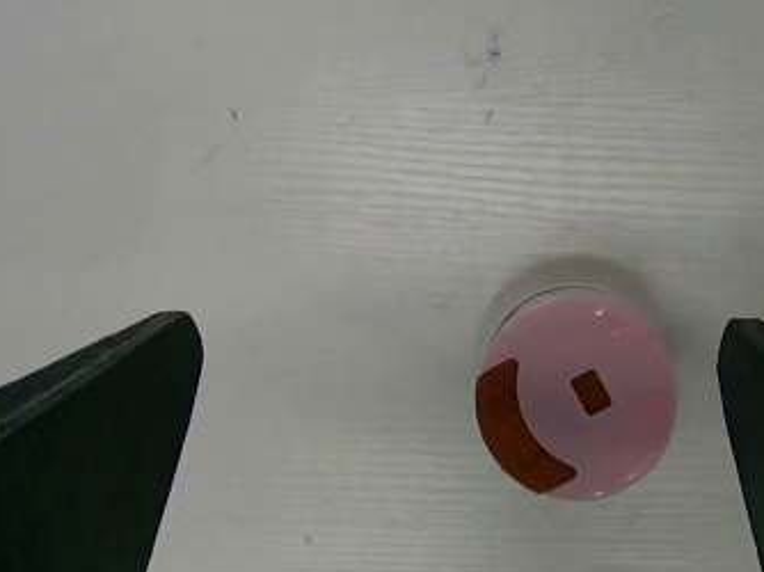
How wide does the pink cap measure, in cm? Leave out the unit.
4.5
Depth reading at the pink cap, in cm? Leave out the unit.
20.2
